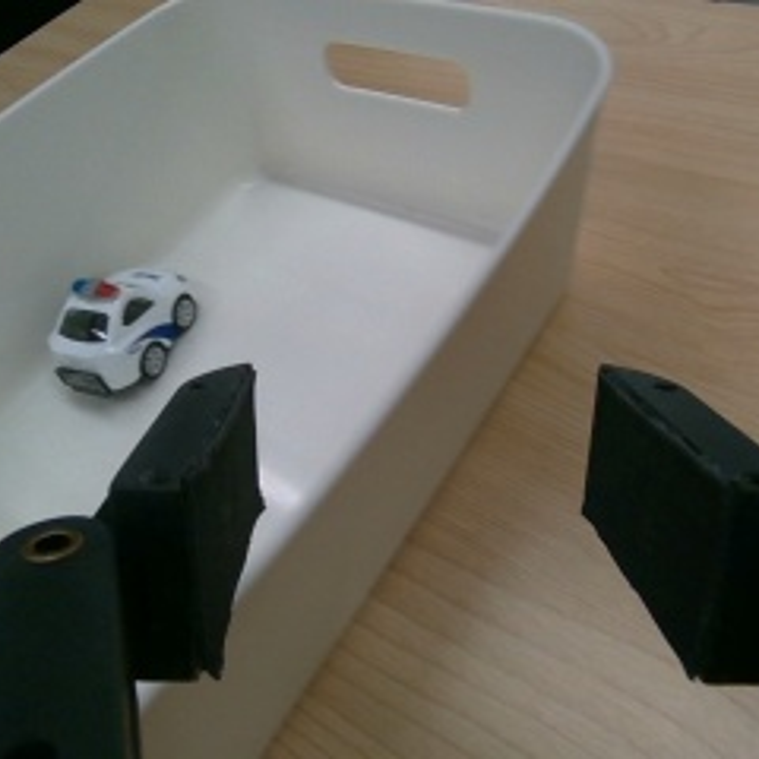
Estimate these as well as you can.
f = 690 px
More than 40 millimeters wide: is that true of the toy police car seen at (121, 330)?
=> yes
distance camera the toy police car seen at (121, 330)
Give it in millimeters.
=> around 268 millimeters
